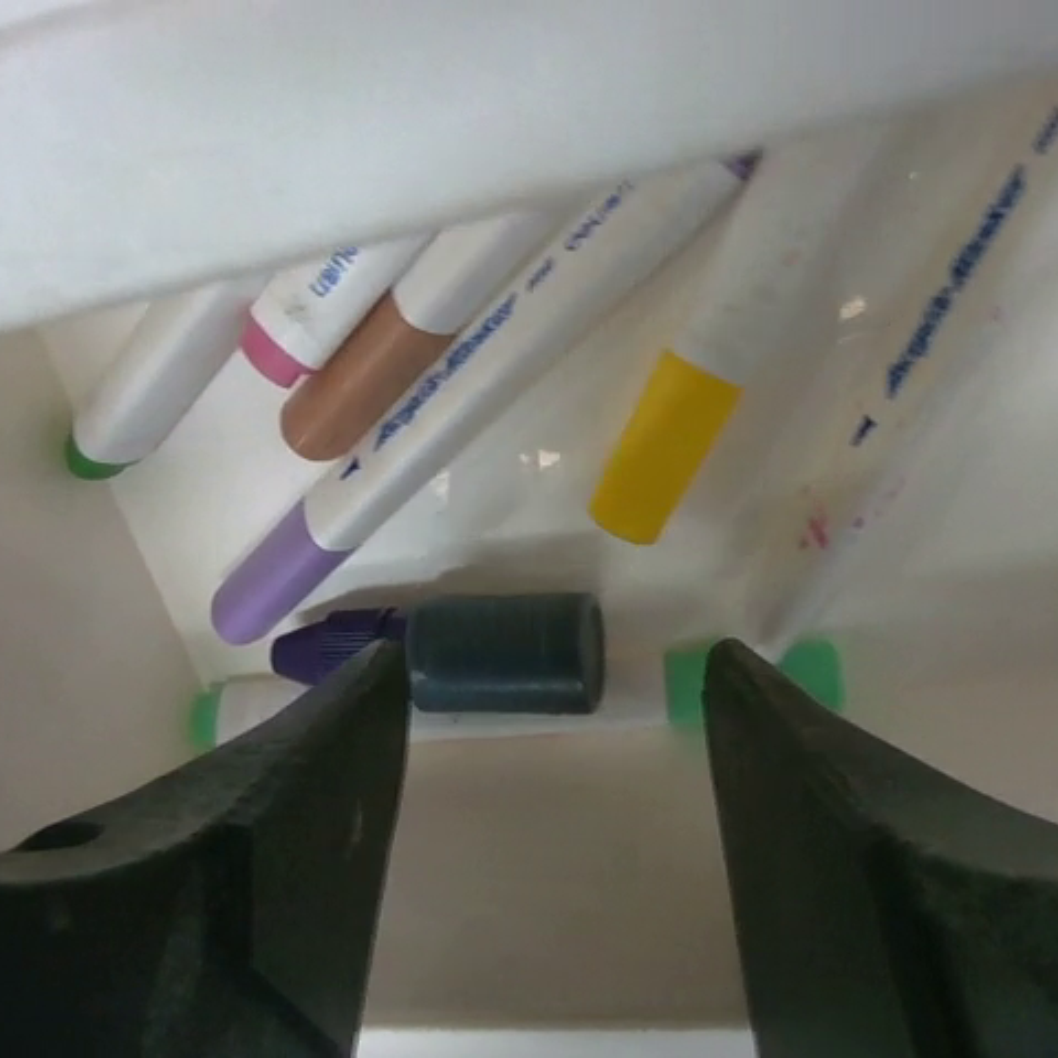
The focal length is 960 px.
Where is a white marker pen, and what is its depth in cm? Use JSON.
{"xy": [644, 219], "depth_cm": 13.4}
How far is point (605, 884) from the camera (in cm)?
14.6
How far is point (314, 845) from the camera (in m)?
0.090
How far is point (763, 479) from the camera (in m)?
0.159
